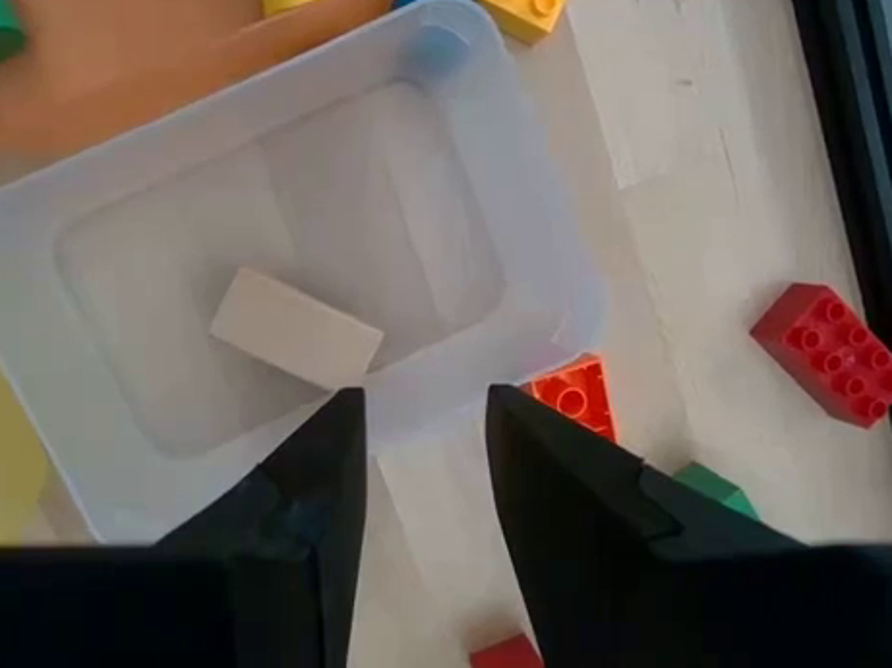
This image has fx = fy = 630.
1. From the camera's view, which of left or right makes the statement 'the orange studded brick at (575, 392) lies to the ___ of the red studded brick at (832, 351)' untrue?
right
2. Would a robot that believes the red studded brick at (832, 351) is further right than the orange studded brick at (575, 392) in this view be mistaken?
no
